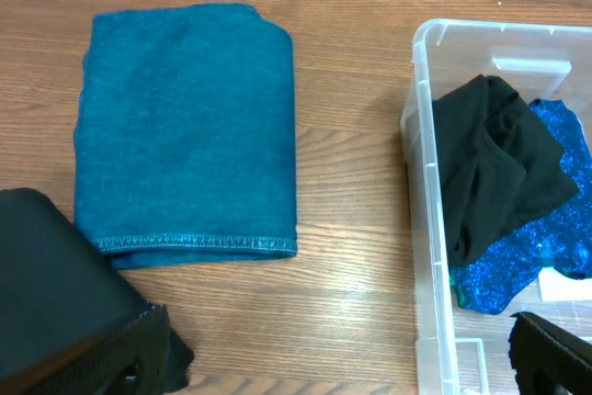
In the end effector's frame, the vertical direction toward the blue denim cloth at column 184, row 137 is down.
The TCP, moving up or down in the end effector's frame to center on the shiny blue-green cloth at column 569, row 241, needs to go 12.8 cm down.
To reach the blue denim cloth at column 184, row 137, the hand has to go left.
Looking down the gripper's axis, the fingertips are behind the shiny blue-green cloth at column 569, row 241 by 23.8 cm.
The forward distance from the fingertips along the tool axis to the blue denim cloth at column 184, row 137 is 27.8 cm.
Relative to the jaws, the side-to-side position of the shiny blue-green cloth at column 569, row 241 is 23.9 cm right.
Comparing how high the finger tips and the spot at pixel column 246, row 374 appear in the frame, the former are higher.
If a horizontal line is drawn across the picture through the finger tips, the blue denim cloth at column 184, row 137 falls above it.
